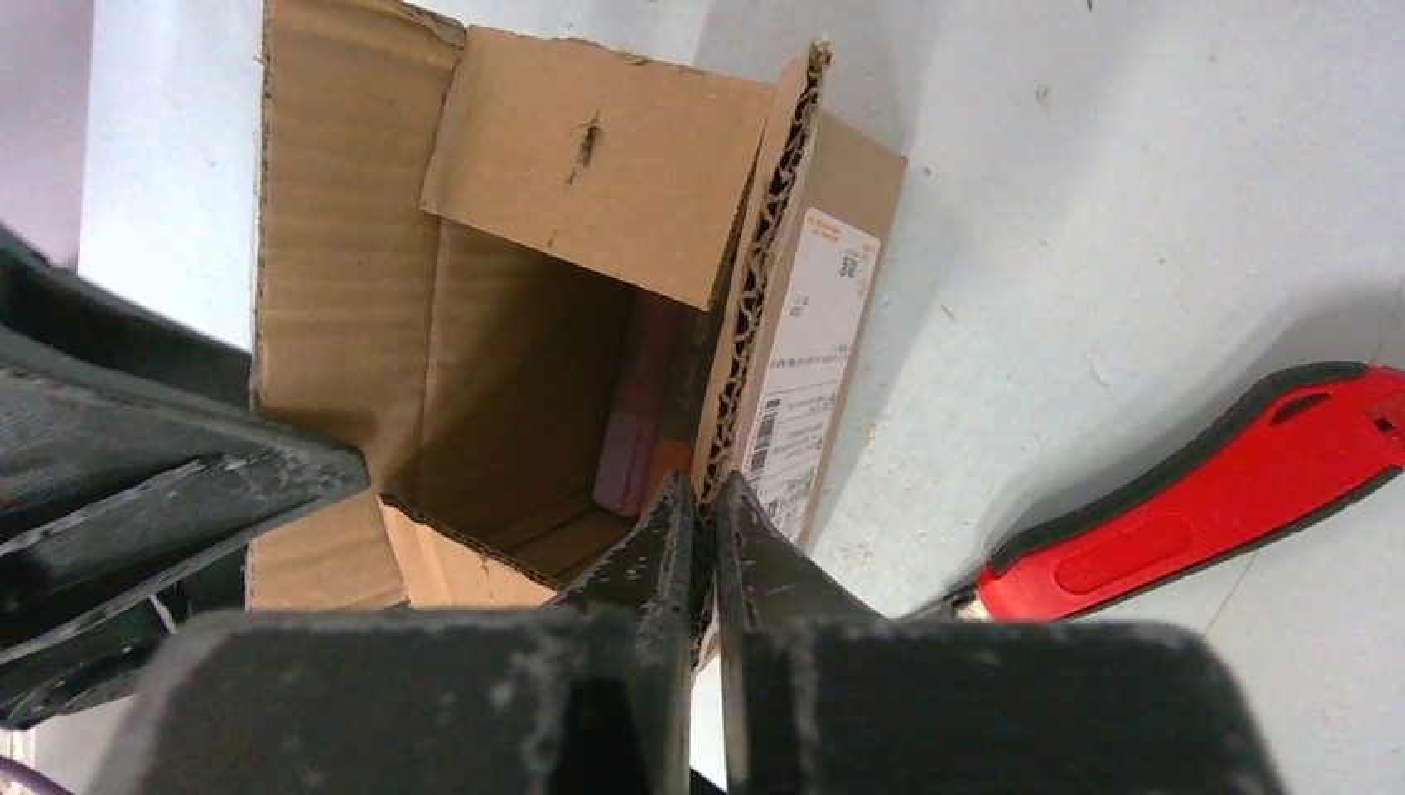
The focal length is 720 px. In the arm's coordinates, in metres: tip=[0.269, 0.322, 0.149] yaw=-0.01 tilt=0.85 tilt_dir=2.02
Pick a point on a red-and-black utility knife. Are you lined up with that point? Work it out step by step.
Red-and-black utility knife: at (1299, 451)
Where the gripper would land, going straight down: (876, 393)
Error right in the image ≈ 0.128 m
Error up in the image ≈ -0.008 m
Image right, in the arm's axes = (cos(yaw), sin(yaw)) = (cos(-0.01), sin(-0.01)) = (1.000, -0.010)
Image up, in the arm's axes = (-sin(yaw), cos(yaw)) = (0.010, 1.000)
Move = error right × image right + error up × image up = 0.128 × (1.000, -0.010) + (-0.008) × (0.010, 1.000) = (0.128, -0.009) m
Goal = tip + move = (0.269, 0.322) + (0.128, -0.009) = (0.397, 0.313) m
Length of the move = √(0.128² + (-0.009)²) = 0.128 m
Lined up (within 0.02 m)? 0.128 ≥ 0.02, so no
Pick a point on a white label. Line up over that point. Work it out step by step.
White label: at (835, 252)
Where the gripper would land, going straight down: (876, 393)
Error right in the image ≈ 0.007 m, ignoring height (the point only appears left of the landing spot because of the viewpoint)
Error up in the image ≈ 0.050 m
Image right, in the arm's axes = (cos(yaw), sin(yaw)) = (cos(-0.01), sin(-0.01)) = (1.000, -0.010)
Image up, in the arm's axes = (-sin(yaw), cos(yaw)) = (0.010, 1.000)
Move = error right × image right + error up × image up = 0.007 × (1.000, -0.010) + 0.050 × (0.010, 1.000) = (0.007, 0.050) m
Goal = tip + move = (0.269, 0.322) + (0.007, 0.050) = (0.276, 0.372) m
Length of the move = √(0.007² + 0.050²) = 0.050 m
Lined up to begin with (within 0.02 m)? 0.050 ≥ 0.02, so no
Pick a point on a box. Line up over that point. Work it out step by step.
Box: at (514, 174)
Where the gripper would land, going straight down: (876, 393)
Error right in the image ≈ -0.063 m
Error up in the image ≈ 0.070 m
Image right, in the arm's axes = (cos(yaw), sin(yaw)) = (cos(-0.01), sin(-0.01)) = (1.000, -0.010)
Image up, in the arm's axes = (-sin(yaw), cos(yaw)) = (0.010, 1.000)
Move = error right × image right + error up × image up = -0.063 × (1.000, -0.010) + 0.070 × (0.010, 1.000) = (-0.062, 0.071) m
Goal = tip + move = (0.269, 0.322) + (-0.062, 0.071) = (0.207, 0.393) m
Length of the move = √((-0.062)² + 0.071²) = 0.094 m
Lined up to begin with (within 0.02 m)? 0.094 ≥ 0.02, so no
